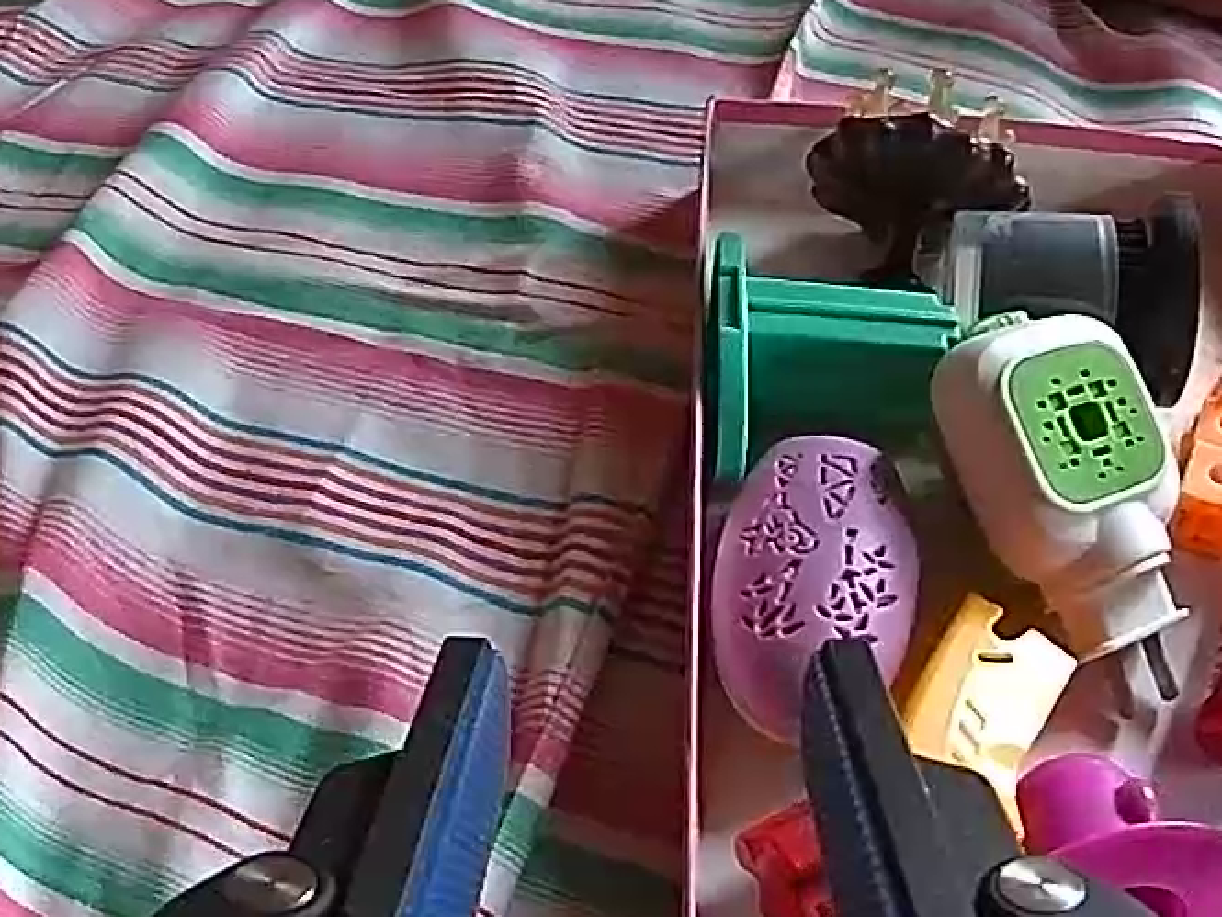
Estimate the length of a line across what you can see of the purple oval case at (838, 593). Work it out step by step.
Real size ≈ 4.3 cm
Edge pixels: (712, 576), (916, 604)
Size in the image = √((916 − 712)² + (604 − 576)²) = 206 px
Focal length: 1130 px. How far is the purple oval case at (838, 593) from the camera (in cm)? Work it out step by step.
Depth = focal length × real size / size in the image = 1130 × 4.3 / 206 = 23.6 cm
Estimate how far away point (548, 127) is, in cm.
38.4
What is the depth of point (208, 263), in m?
0.338
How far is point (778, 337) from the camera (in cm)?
26.4
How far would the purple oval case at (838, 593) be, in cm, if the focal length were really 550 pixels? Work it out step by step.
Depth = focal length × real size / size in the image = 550 × 4.3 / 206 = 11.5 cm
